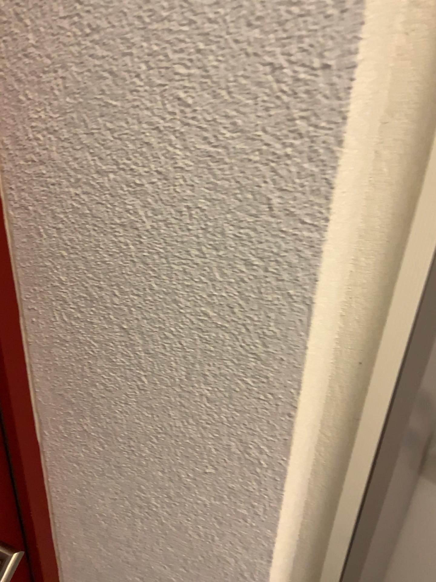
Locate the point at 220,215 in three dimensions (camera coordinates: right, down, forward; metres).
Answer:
(0.00, -0.05, 0.37)

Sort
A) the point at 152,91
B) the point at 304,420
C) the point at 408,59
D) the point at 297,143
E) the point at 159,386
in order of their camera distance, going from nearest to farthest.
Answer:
1. the point at 297,143
2. the point at 152,91
3. the point at 304,420
4. the point at 159,386
5. the point at 408,59

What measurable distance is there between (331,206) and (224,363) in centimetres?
17

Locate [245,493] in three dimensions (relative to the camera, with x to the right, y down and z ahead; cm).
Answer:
(3, 21, 48)

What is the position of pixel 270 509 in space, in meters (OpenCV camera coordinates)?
(0.05, 0.22, 0.48)

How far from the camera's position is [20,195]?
1.48 ft

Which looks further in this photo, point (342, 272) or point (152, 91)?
point (342, 272)

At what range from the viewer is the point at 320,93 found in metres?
0.31

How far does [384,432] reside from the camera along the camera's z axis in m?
0.72

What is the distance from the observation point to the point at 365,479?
766mm

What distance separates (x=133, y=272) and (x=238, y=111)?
0.55 ft

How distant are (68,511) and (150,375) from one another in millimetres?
303

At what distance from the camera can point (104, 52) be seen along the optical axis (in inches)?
14.0

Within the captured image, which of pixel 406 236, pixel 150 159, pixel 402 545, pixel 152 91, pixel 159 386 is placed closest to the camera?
pixel 152 91

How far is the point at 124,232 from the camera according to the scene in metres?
0.41

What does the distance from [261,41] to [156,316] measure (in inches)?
9.4

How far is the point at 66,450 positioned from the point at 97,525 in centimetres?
12

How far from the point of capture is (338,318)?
2.41 feet

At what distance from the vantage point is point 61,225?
441 mm

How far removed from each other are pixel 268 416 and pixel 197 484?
136mm

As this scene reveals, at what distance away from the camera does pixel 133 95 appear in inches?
14.1

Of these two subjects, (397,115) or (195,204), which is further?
(397,115)

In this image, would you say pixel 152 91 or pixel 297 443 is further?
pixel 297 443
